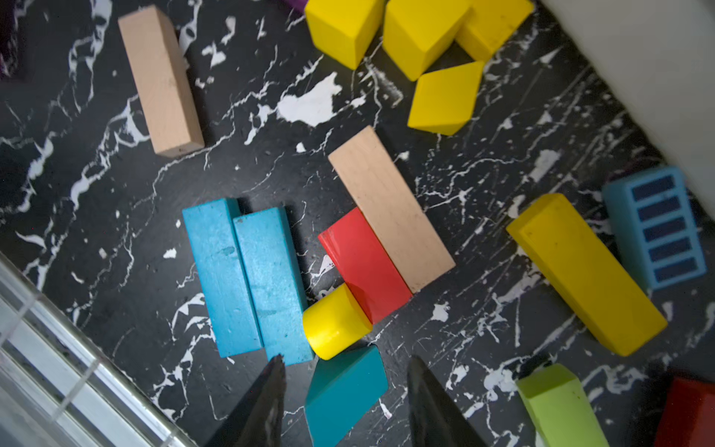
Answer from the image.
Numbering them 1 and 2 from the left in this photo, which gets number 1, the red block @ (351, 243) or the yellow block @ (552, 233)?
the red block
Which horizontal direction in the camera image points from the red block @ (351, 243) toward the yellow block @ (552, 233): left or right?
right
